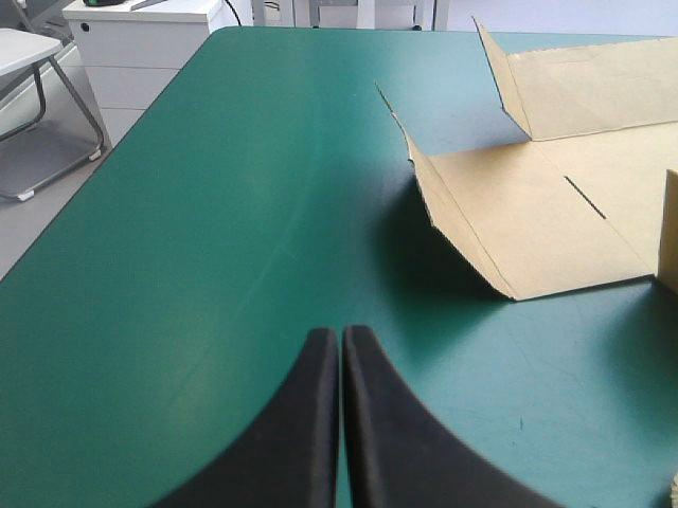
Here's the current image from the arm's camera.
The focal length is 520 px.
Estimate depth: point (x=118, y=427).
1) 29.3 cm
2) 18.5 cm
1
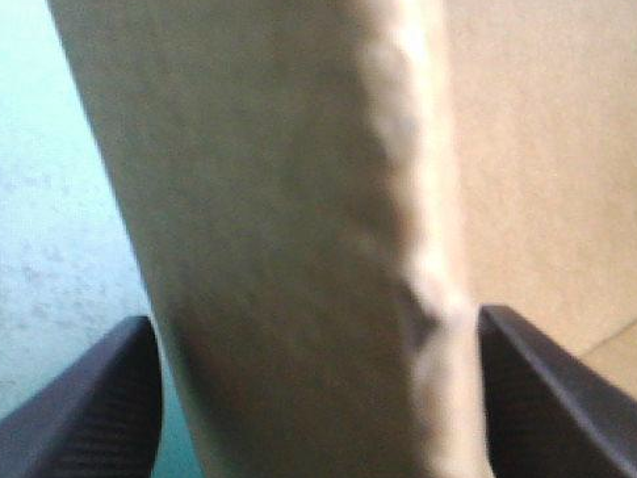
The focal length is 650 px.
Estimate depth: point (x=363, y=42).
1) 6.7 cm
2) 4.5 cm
1
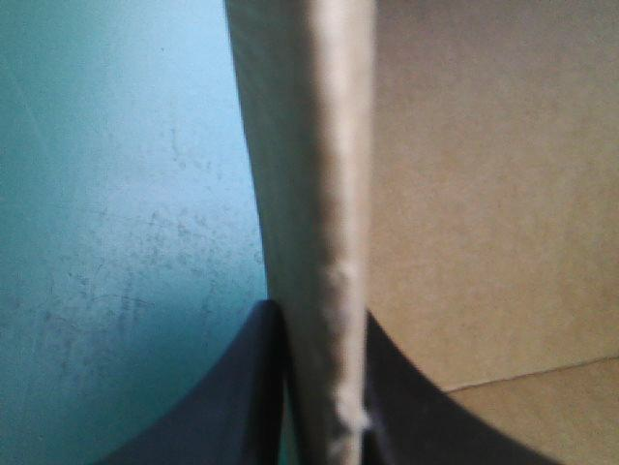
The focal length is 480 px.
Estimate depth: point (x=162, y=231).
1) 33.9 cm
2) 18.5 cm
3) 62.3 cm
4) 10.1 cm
1
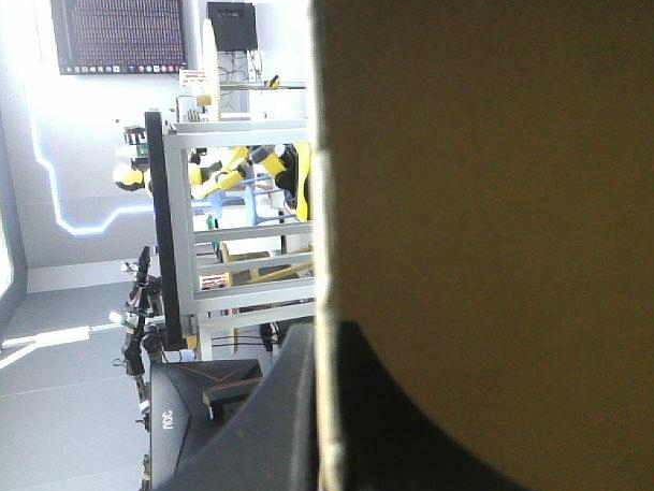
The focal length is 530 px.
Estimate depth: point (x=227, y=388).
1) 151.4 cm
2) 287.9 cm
1
